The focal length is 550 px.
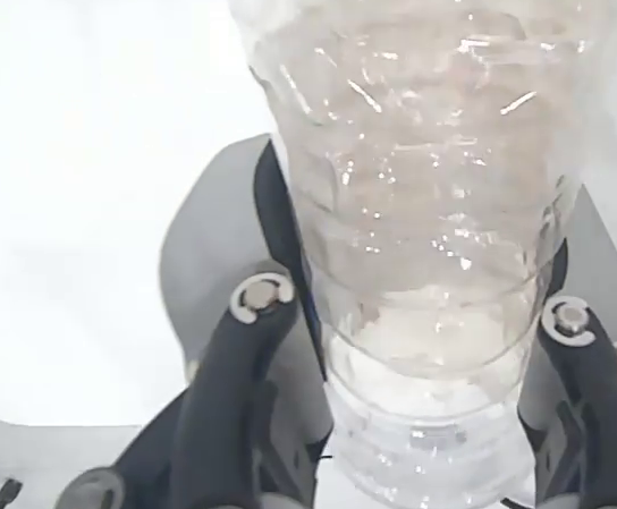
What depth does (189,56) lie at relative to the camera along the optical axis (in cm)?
16.1

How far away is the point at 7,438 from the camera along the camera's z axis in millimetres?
1522

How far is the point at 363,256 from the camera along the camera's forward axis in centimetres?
9.4

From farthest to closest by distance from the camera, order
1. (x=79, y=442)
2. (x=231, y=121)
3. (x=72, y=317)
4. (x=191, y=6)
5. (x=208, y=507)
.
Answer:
(x=79, y=442) → (x=72, y=317) → (x=231, y=121) → (x=191, y=6) → (x=208, y=507)

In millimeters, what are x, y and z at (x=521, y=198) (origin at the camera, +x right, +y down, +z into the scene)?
(34, -9, 83)

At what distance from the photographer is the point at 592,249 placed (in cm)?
9.9

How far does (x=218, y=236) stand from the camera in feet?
0.360

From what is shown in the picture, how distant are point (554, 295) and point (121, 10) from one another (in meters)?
0.138

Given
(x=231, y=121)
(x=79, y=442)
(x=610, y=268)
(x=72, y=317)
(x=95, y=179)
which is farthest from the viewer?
(x=79, y=442)

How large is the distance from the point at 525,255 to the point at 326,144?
0.039 metres

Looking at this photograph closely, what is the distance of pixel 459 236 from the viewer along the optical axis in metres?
0.087

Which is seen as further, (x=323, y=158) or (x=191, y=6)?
(x=191, y=6)

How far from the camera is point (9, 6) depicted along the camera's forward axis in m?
0.163

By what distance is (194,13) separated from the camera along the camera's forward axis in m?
0.152

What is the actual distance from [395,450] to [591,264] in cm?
5.7

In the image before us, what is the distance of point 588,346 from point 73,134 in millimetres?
168

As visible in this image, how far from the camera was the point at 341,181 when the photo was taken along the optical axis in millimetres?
88

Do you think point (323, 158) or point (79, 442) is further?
point (79, 442)

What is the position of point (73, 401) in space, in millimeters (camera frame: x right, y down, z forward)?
(-107, 67, 283)

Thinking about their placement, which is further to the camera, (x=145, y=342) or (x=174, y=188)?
(x=145, y=342)

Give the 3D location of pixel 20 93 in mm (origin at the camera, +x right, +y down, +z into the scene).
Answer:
(-89, -50, 181)

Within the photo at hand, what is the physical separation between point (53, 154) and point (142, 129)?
34 mm
